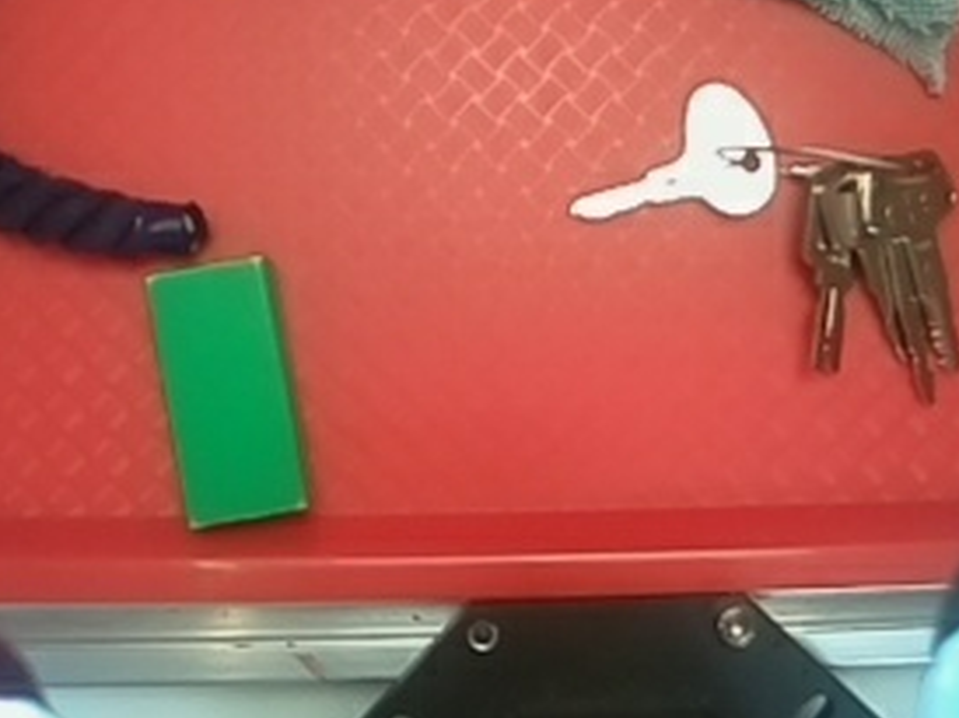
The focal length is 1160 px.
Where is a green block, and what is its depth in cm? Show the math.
Pixel: (222, 355)
Edges: (208, 269), (250, 521)
Size in the image = √((250 − 208)² + (521 − 269)²) = 255 px
Real size ≈ 6.2 cm
Distance = focal length × real size ÷ size in the image = 1160 × 6.2 ÷ 255 = 28.2 cm
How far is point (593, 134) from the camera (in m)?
0.294
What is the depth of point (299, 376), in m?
0.290
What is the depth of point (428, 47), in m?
0.295
